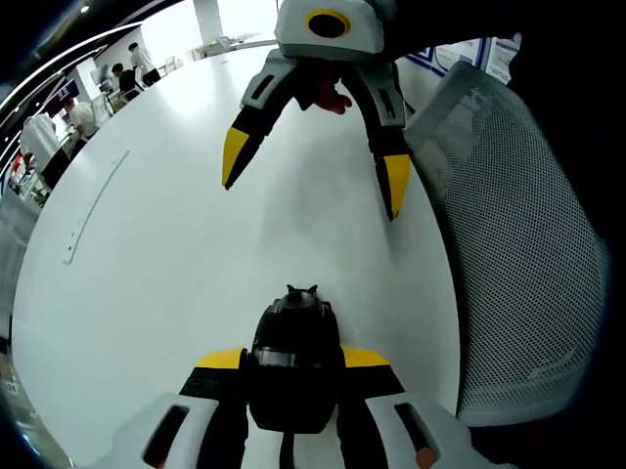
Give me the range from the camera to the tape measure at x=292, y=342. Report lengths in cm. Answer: I'd say 8.5 cm.
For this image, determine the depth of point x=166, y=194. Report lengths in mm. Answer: It's roughly 250 mm from the lens.
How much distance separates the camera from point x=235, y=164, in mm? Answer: The camera is 162 mm from point x=235, y=164.
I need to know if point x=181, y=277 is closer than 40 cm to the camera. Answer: Yes.
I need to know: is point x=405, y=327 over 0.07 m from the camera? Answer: Yes.
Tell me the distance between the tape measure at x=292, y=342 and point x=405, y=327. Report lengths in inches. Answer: Looks like 4.9 in.
